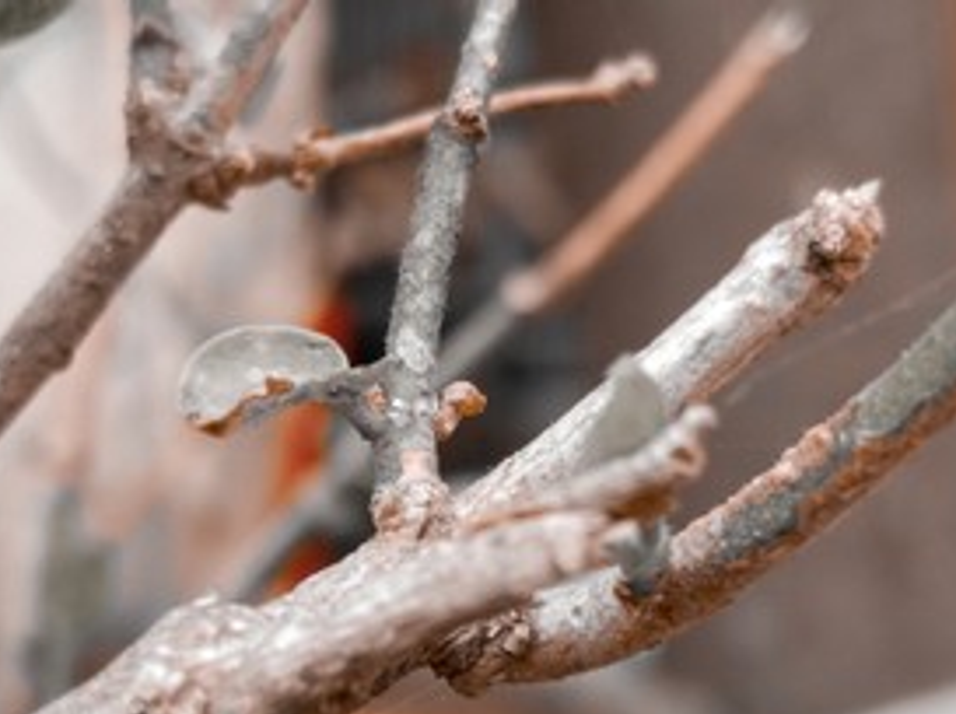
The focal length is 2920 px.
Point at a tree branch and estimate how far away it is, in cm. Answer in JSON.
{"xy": [421, 124], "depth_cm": 29.2}
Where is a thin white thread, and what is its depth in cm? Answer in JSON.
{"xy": [852, 327], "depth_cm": 32.4}
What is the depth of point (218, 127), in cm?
27.9
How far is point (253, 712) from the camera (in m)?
0.224
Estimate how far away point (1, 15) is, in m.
0.272
